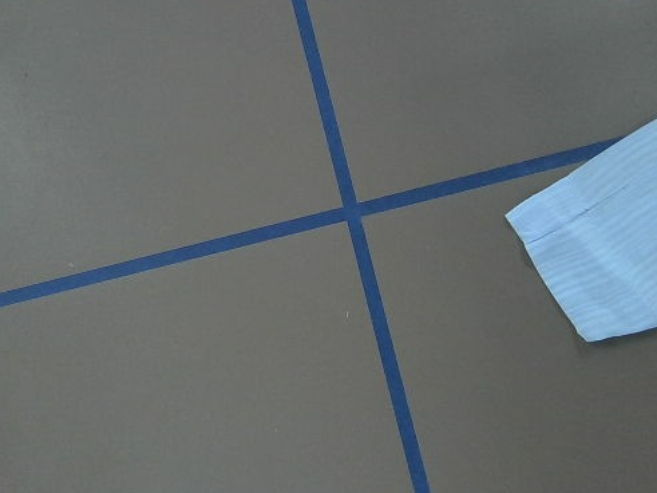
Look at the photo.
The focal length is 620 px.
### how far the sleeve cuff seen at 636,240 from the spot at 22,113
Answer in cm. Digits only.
44.0

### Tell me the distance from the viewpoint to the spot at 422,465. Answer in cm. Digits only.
41.0

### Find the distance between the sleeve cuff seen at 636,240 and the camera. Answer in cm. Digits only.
41.4

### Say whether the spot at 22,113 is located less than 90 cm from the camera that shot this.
Yes.

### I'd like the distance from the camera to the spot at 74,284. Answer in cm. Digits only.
43.6

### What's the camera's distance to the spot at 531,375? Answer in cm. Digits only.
41.3

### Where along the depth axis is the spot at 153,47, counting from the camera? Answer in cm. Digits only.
45.2

